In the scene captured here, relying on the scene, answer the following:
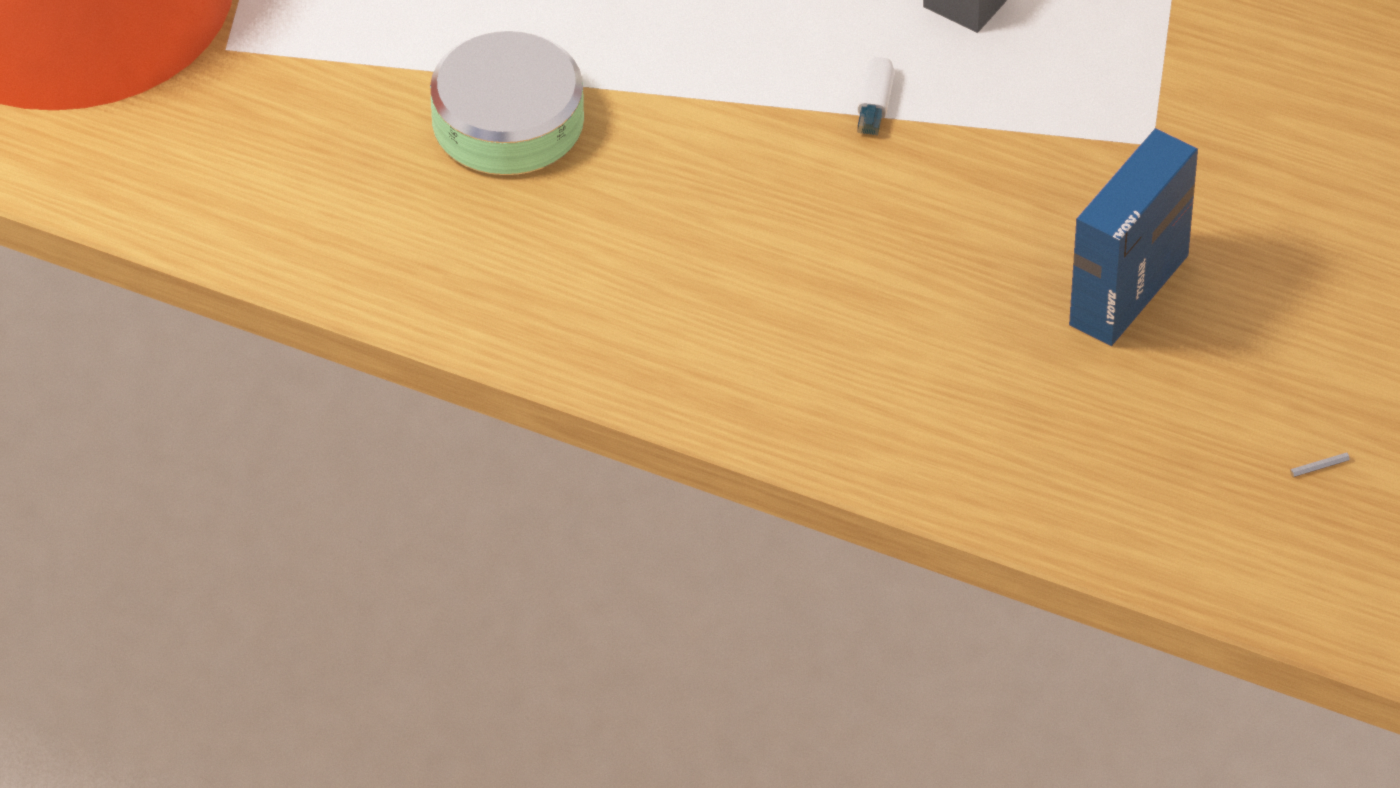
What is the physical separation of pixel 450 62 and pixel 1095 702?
0.848m

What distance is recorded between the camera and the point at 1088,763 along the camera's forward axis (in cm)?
381.5

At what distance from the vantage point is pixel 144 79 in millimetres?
3240

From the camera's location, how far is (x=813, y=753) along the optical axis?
3.821 metres

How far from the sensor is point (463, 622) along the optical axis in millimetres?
3894

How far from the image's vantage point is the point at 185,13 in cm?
322.8

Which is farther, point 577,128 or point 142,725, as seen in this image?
point 142,725

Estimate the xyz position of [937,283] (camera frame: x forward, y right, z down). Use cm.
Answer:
(315.2, 13.0, -6.0)

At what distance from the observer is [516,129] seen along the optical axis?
317.9cm

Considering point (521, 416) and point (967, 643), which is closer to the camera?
point (521, 416)

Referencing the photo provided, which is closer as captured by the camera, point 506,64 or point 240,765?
point 506,64

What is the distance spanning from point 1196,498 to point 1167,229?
15.7cm

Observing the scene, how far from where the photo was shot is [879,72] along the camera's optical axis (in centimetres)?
323.7

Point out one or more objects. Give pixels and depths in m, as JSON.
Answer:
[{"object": "box", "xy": [1132, 236], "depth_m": 3.069}, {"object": "plug", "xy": [874, 94], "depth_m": 3.226}]

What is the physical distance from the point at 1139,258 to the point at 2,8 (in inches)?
25.23

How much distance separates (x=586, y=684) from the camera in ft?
12.662

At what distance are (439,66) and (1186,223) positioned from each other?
0.426 m

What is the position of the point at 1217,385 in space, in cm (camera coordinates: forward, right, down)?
(310.4, 27.9, -0.5)
